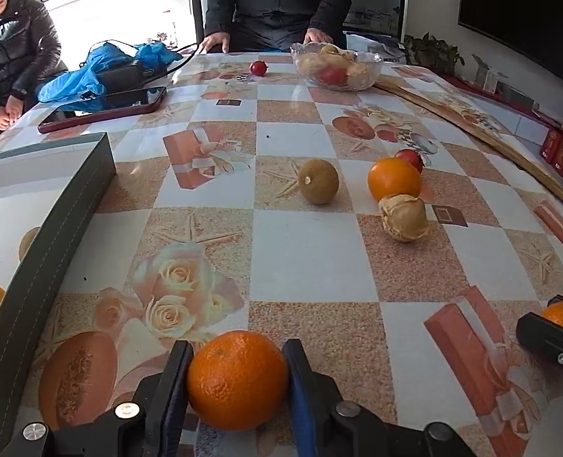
Find the depth of the spot at pixel 311,407. Use centimeters. Just the number.
Answer: 7.6
Less than 200cm between the lens and the spot at pixel 165,24?
Answer: yes
In this image, is the spot at pixel 308,216 over 10cm away from the camera?
Answer: yes
How far would I have to move to get from the spot at pixel 459,444 to the spot at pixel 165,24 in a straight line (centimeters)? Just the number.
Answer: 143.4
Is it the case that the spot at pixel 459,444 lies farther from the camera than the spot at pixel 500,320?
Answer: no
Of the spot at pixel 157,33 and the spot at pixel 405,341, which is a longer way from the camera?
Answer: spot at pixel 157,33
